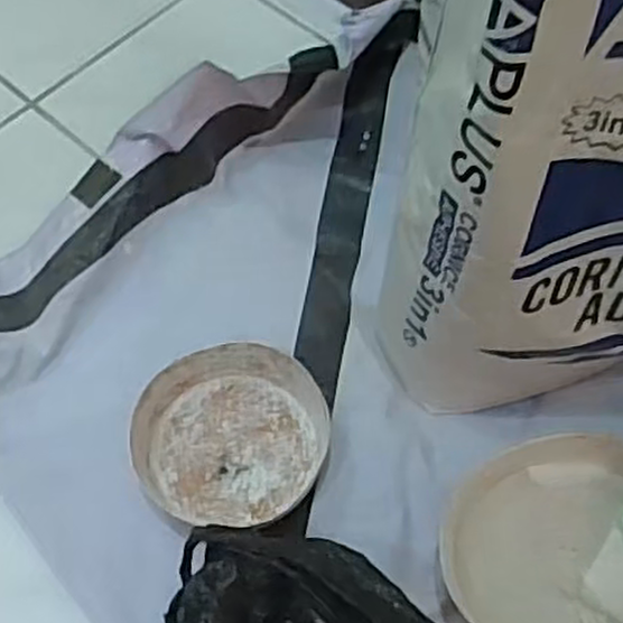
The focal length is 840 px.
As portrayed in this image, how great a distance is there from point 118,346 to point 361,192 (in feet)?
1.001

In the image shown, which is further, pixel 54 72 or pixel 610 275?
pixel 54 72

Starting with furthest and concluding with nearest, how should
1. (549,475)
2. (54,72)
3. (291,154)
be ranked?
(54,72)
(291,154)
(549,475)

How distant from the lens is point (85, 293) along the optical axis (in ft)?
2.692

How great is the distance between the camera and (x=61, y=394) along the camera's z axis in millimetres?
762

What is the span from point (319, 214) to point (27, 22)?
48.1 centimetres

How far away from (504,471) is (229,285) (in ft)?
1.064

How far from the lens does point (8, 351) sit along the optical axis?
2.515 feet

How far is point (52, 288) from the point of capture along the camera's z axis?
0.818m

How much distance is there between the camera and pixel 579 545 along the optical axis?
0.675 m

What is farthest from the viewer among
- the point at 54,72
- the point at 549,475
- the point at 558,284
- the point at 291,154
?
the point at 54,72

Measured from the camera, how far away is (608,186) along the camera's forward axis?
57.2 centimetres

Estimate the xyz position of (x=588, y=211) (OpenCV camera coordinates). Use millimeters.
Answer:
(179, -62, 581)

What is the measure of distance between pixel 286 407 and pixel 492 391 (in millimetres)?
184

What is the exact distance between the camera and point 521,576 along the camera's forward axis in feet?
2.197

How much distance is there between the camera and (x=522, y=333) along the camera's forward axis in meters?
0.641

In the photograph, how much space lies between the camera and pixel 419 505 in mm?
713

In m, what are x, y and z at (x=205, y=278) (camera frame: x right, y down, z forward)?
(-0.107, -0.031, 0.843)

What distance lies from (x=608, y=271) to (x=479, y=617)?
0.283m

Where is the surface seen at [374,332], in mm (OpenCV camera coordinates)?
(58, 22, 801)

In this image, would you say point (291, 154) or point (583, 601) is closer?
point (583, 601)

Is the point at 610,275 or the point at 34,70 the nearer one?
the point at 610,275

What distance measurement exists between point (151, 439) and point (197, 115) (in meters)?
0.328
